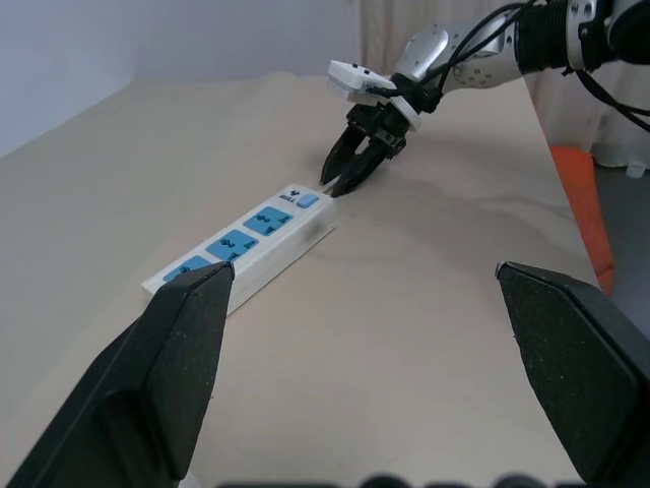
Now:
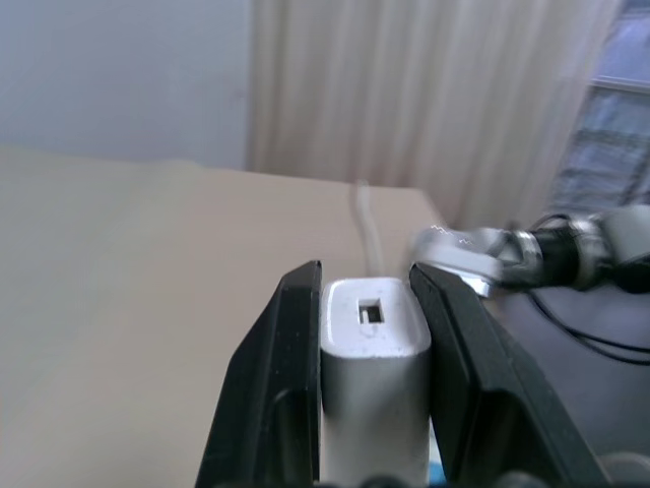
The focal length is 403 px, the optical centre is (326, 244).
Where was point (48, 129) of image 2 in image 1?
[184, 48]
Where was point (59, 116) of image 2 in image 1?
[192, 35]
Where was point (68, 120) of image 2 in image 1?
[200, 38]
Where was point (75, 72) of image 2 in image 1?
out of view
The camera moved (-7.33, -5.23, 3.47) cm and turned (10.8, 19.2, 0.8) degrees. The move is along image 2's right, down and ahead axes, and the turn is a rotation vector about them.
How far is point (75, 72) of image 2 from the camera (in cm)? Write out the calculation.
Match in image 1: out of view, so can't triangulate
Depth by eye ≈ 90.7 cm
